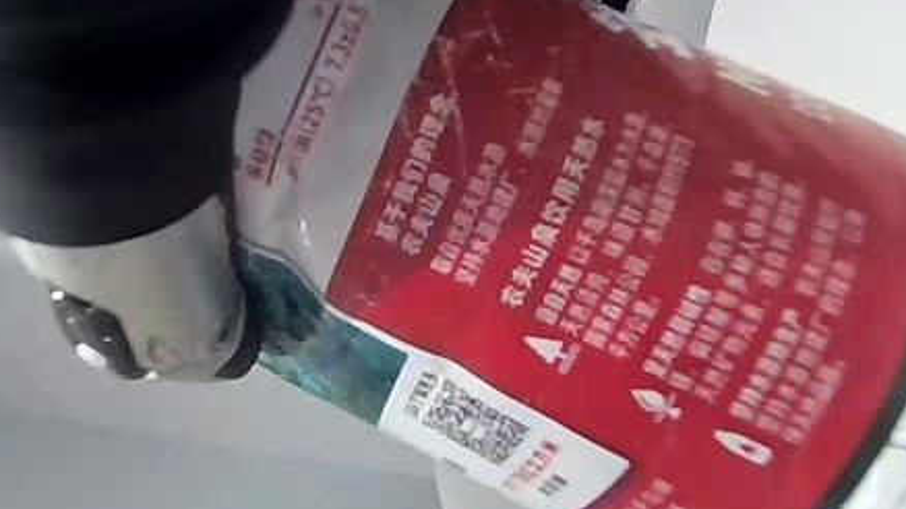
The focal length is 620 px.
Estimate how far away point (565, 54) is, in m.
0.09
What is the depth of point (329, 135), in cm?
8.8
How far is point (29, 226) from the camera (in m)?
0.07
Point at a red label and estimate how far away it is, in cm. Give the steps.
Location: (673, 251)
Opposite edges: (372, 180), (899, 406)
Size in pixels = sqrt((899 - 372)**2 + (406 - 180)**2) = 573 px
Physical size ~ 7.5 cm
Depth = focal length * physical size / size in pixels = 620 * 7.5 / 573 = 8.1 cm
